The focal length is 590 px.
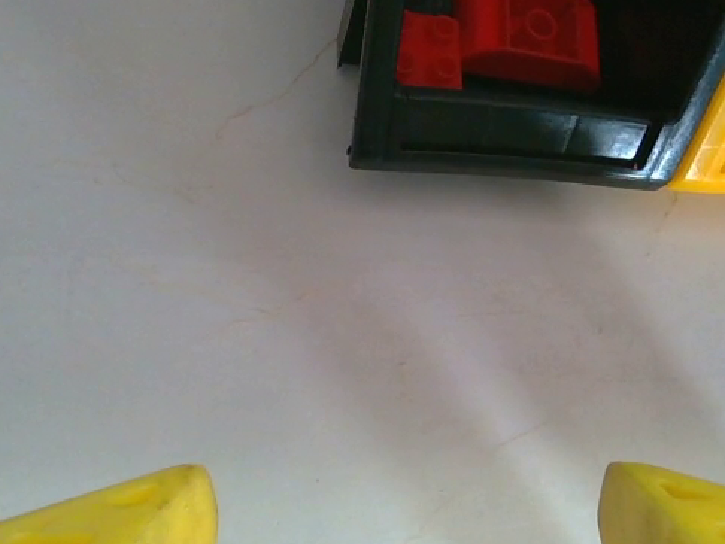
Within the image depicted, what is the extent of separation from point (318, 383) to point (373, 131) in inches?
3.35

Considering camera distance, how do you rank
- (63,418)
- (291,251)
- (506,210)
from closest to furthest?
(63,418)
(291,251)
(506,210)

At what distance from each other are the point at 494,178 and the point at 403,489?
123mm

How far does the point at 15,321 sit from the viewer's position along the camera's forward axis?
0.612 feet

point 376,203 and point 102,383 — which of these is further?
point 376,203

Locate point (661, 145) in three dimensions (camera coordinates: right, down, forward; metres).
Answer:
(0.106, -0.045, 0.200)

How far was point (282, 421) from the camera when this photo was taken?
194 mm

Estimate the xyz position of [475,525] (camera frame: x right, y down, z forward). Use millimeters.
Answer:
(39, 87, 198)

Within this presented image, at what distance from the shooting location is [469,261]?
221 mm

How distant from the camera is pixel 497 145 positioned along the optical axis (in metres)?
0.196

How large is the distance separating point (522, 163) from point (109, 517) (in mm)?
166

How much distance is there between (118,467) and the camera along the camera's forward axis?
0.597 feet

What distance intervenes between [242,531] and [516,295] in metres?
0.126

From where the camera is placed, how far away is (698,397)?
22.6 centimetres

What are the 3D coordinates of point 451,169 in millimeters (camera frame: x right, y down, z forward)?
(30, -35, 198)

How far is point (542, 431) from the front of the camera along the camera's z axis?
0.211 meters

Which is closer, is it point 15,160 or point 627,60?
point 15,160

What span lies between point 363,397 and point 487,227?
0.265 feet

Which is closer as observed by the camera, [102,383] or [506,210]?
[102,383]

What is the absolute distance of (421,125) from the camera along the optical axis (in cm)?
18.7

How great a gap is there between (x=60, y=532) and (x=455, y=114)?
0.156 m

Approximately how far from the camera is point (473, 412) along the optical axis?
208mm

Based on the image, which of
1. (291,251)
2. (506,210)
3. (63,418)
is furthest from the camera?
(506,210)
